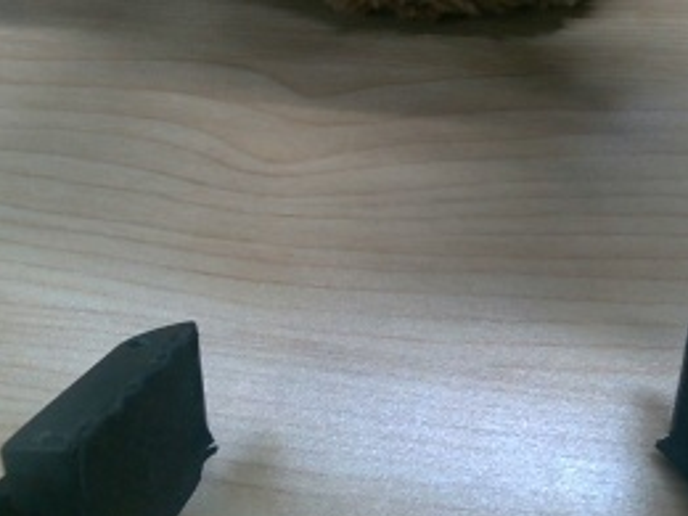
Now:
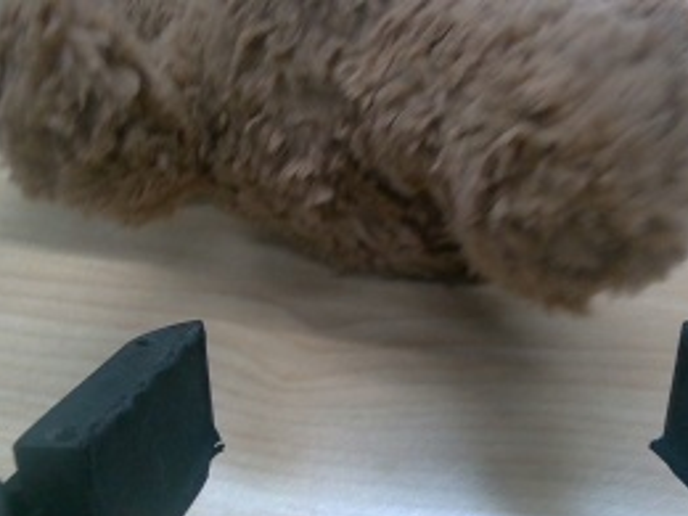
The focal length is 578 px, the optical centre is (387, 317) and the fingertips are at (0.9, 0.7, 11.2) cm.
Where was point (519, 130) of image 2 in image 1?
out of view
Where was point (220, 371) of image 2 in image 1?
[175, 156]
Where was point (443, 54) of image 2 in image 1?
out of view
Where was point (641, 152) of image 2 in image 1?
out of view
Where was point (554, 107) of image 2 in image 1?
out of view
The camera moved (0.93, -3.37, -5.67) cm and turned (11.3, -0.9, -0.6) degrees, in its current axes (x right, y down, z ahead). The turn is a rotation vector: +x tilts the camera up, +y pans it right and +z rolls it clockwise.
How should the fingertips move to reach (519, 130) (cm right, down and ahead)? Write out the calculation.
Same point in image 1: out of view, so can't triangulate
Estimated depth ≈ 14.4 cm
Right of the camera = (x - centre x) × depth / focal length = (519 - 387) × 14.4 / 578 = 3.3 cm
Down from the camera = (y - centre y) × depth / focal length = (130 - 317) × 14.4 / 578 = -4.7 cm
From the fingertips = (right, down, depth) - fingertips = (3.3, -4.7, 14.4) - (0.9, 0.7, 11.2) = (2.4, -5.4, 3.2) cm
If I closed now, would that point be between the fingertips? no
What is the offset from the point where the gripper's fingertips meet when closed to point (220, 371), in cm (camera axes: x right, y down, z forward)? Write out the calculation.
Same point in image 1: (175, 156)
Lens distortion: small
With the camera's turn undone = (175, 156) rotated by (-11.3, 0.9, 0.6) degrees = (193, 272)
Disparity in y = 272 - 371 = -99 px
Pixels from centre = 272 - 317 = -45 px
Depth = (focal length × move down - pixels from centre × move ahead) / disparity = (578 × (-3.37) - (-45) × (-5.67)) / (-99) = (-1947.86 - 255.15) / (-99) = -2203.01 / (-99) = 22.3 cm
Right of the camera = (x - centre x) × depth / focal length = (220 - 387) × 22.3 / 578 = -6.4 cm
Down from the camera = (y - centre y) × depth / focal length = (371 - 317) × 22.3 / 578 = 2.1 cm
From the fingertips = (right, down, depth) - fingertips = (-6.4, 2.1, 22.3) - (0.9, 0.7, 11.2) = (-7.3, 1.4, 11.1) cm
If I closed now, would that point be between the fingertips? no
